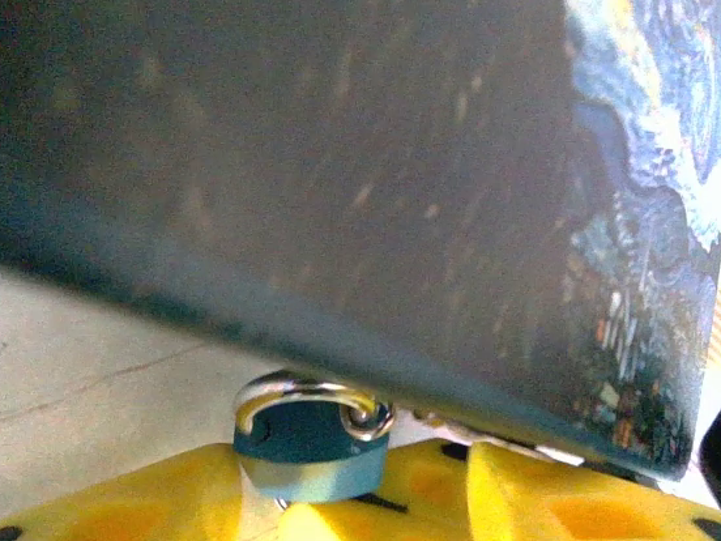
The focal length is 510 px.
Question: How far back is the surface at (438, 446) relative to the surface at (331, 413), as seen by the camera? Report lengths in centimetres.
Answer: 4.5 cm

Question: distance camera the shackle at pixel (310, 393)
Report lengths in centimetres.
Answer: 7.4 cm

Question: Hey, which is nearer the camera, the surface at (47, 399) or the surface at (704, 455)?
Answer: the surface at (47, 399)

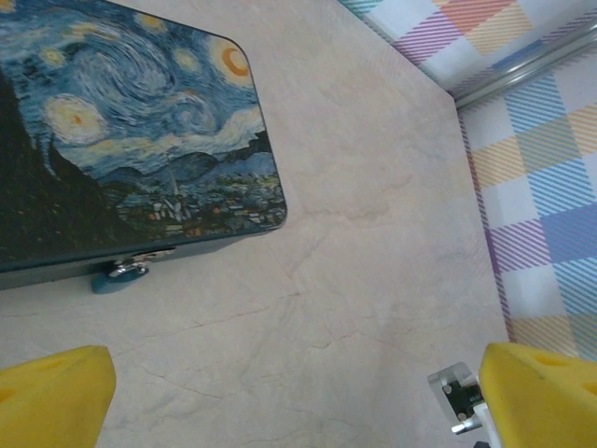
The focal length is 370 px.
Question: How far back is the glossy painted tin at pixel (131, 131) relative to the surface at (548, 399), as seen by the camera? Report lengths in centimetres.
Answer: 10.3 cm

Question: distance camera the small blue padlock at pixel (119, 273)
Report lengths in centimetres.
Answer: 19.0 cm

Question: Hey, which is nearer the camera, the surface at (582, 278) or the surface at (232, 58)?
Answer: the surface at (232, 58)

